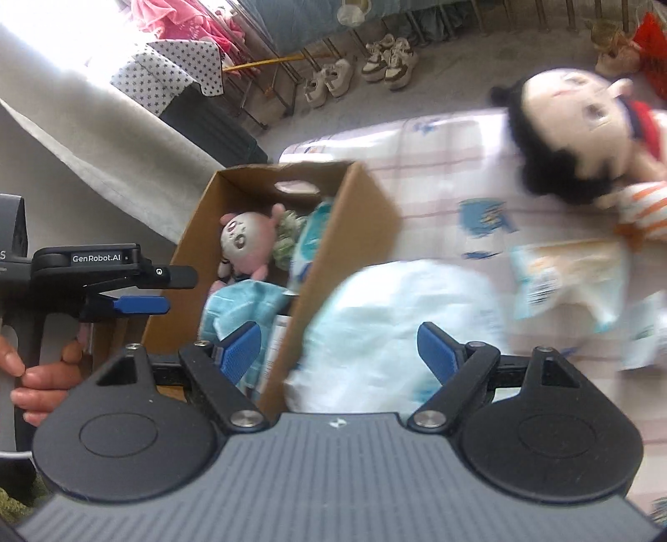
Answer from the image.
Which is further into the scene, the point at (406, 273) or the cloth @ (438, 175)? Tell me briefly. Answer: The cloth @ (438, 175) sits farther back.
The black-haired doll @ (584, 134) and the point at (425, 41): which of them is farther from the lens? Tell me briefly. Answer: the point at (425, 41)
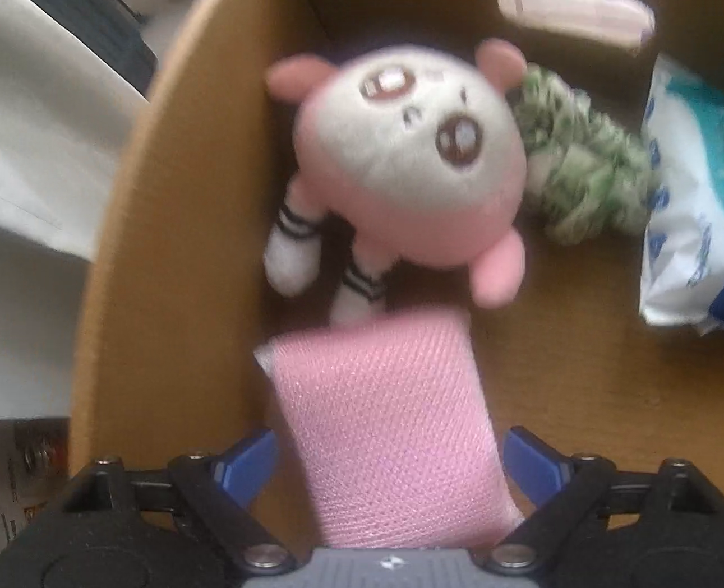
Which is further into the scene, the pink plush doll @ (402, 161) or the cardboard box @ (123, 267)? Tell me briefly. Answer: The pink plush doll sits farther back.
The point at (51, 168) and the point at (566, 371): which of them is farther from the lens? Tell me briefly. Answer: the point at (51, 168)
